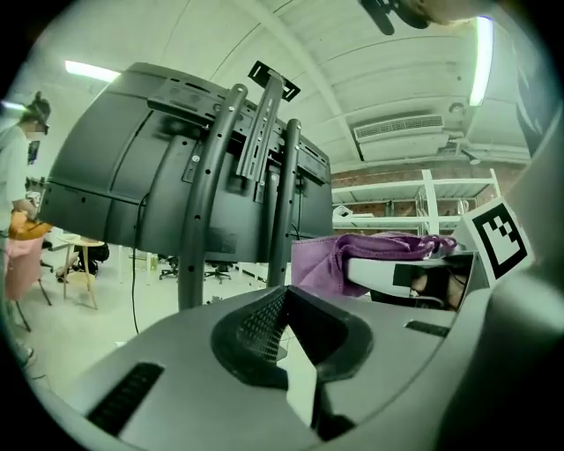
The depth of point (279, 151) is 40.6 centimetres.
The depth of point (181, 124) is 25.3 centimetres.
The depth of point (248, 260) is 35.2 centimetres.
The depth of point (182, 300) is 18.8 centimetres.
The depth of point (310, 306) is 7.9 centimetres.
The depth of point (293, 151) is 37.9 centimetres.
